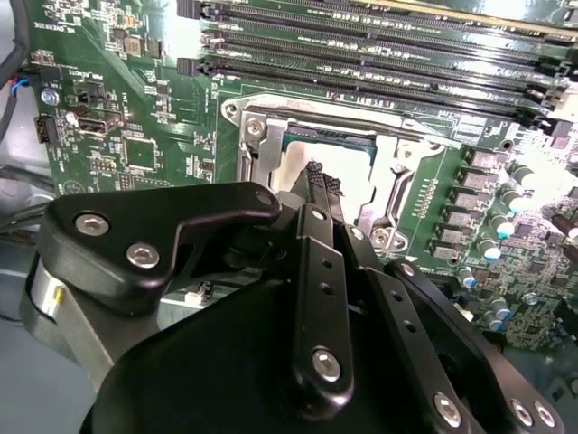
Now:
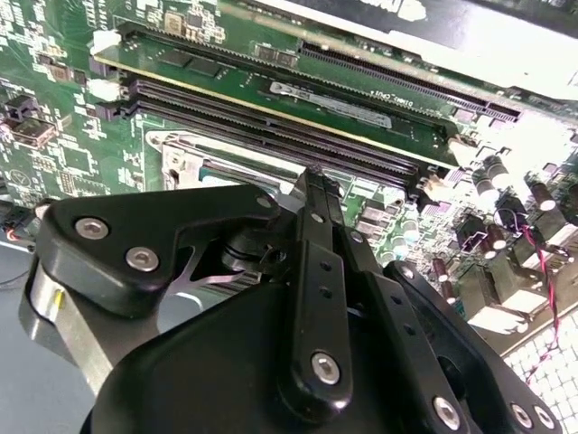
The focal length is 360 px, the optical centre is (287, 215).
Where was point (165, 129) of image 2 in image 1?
[244, 96]
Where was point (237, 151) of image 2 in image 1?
[324, 109]
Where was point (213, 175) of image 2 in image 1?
[299, 141]
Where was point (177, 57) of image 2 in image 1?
out of view
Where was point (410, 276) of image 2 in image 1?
on the gripper
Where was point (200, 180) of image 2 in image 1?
[284, 149]
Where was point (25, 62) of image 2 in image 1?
[97, 42]
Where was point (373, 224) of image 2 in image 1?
[483, 174]
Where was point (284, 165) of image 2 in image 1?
[377, 117]
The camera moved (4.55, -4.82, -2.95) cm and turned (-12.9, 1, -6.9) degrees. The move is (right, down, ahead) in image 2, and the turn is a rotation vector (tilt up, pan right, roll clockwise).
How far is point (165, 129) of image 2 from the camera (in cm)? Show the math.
In image 1: (244, 96)
Lens distortion: small
With the camera's turn undone = (244, 96) rotated by (12.9, -1, 6.9) degrees = (254, -9)
Parallax in y = -9 - 129 = -138 px
Pixels from centre = -9 - 215 = -224 px
Depth = (focal length * move down - pixels from centre * move ahead) / parallax = (360 * (-4.82) - (-224) * (-2.95)) / (-138) = (-1735.2 - 660.8) / (-138) = -2396 / (-138) = 17.4 cm
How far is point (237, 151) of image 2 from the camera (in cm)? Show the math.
In image 1: (324, 109)
Lens distortion: small
With the camera's turn undone = (324, 109) rotated by (12.9, -1, 6.9) degrees = (340, 19)
Parallax in y = 19 - 151 = -132 px
Pixels from centre = 19 - 215 = -196 px
Depth = (focal length * move down - pixels from centre * move ahead) / parallax = (360 * (-4.82) - (-196) * (-2.95)) / (-132) = (-1735.2 - 578.2) / (-132) = -2313.4 / (-132) = 17.5 cm
